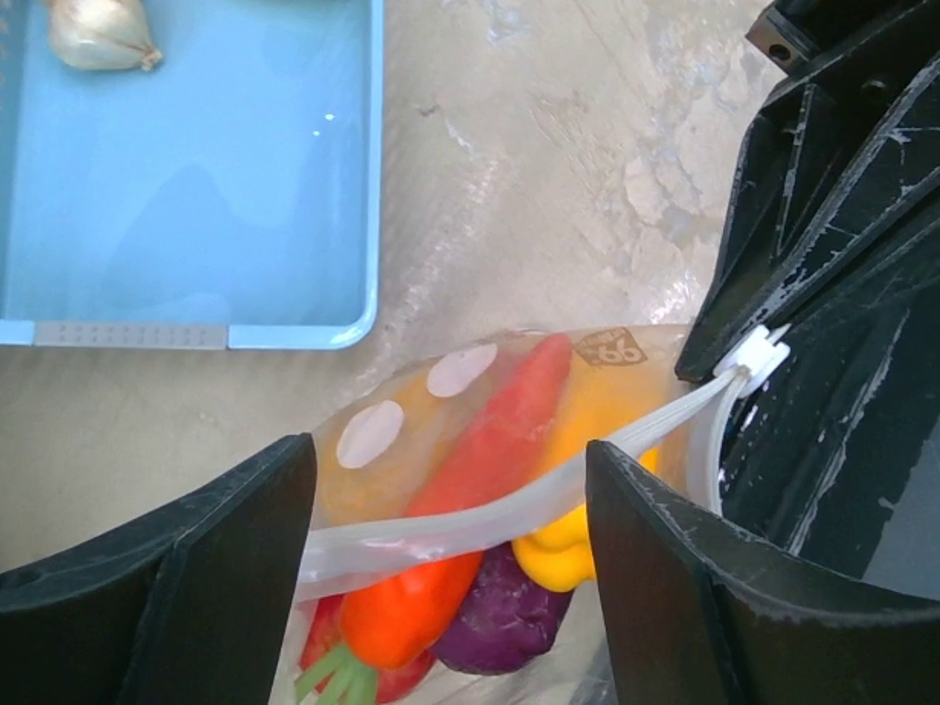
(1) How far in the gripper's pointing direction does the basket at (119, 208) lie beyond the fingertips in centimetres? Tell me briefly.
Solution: 21.9 centimeters in the pointing direction.
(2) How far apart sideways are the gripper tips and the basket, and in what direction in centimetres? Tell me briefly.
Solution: It comes to 19.5 centimeters left.
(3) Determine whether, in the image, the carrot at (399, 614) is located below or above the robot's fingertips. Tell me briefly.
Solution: The carrot at (399, 614) appears below the robot's fingertips in the image.
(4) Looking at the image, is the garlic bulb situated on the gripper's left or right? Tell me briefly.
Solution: Easy: left.
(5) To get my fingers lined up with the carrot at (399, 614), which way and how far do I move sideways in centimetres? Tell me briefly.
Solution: Should be 2.3 centimeters left.
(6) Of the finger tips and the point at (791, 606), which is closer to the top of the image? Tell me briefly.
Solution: The finger tips are nearer the top of the image than the point at (791, 606).
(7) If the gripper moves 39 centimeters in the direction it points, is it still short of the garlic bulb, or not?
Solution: no
